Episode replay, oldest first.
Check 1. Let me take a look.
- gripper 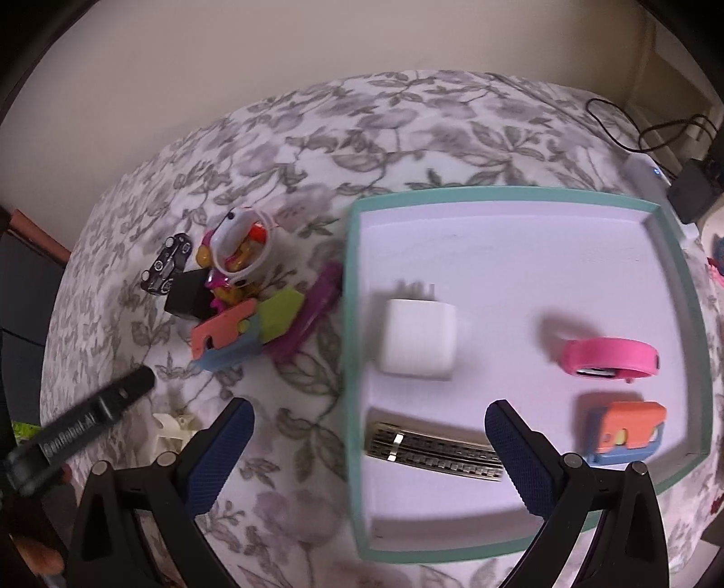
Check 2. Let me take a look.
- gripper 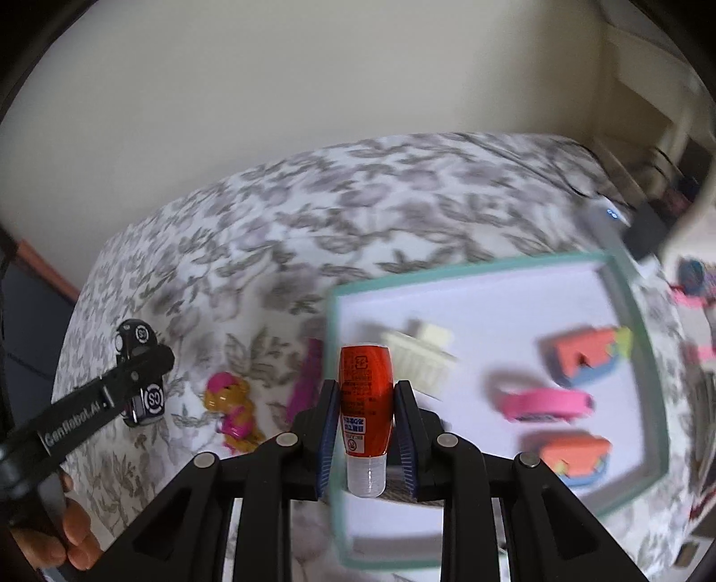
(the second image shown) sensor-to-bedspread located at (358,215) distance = 0.31 m
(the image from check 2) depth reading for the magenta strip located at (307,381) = 0.23 m
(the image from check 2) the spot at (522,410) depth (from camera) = 0.15 m
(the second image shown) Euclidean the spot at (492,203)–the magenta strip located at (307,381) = 0.28 m
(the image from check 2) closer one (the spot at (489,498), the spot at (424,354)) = the spot at (489,498)
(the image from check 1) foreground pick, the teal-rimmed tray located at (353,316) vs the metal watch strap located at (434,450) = the metal watch strap
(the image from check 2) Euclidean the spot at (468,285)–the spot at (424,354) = 0.10 m
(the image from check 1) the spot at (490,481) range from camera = 0.14 m
